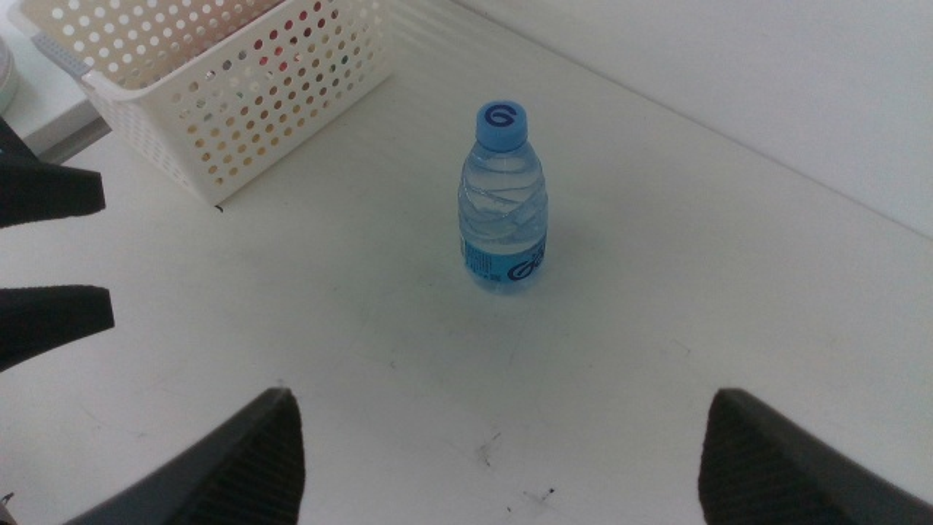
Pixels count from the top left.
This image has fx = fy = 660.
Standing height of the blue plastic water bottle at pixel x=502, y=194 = 17.2cm
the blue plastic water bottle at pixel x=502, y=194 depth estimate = 43.9cm
